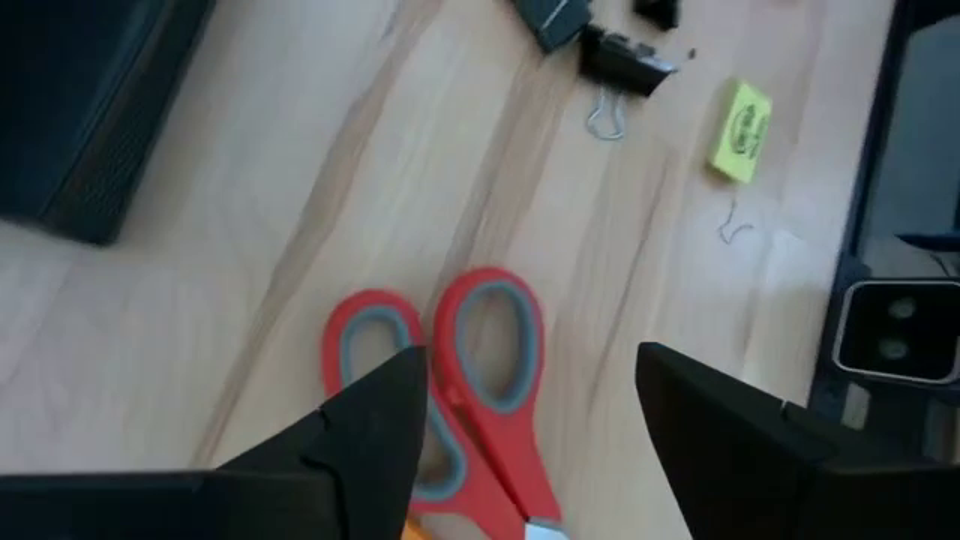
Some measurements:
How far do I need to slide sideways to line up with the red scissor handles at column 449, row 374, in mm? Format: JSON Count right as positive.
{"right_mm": -22}
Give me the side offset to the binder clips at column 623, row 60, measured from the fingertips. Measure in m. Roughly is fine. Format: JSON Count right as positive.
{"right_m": 0.05}
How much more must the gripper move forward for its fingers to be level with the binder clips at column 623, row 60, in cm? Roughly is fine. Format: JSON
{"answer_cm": 12}
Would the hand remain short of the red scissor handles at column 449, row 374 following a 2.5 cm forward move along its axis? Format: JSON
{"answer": true}
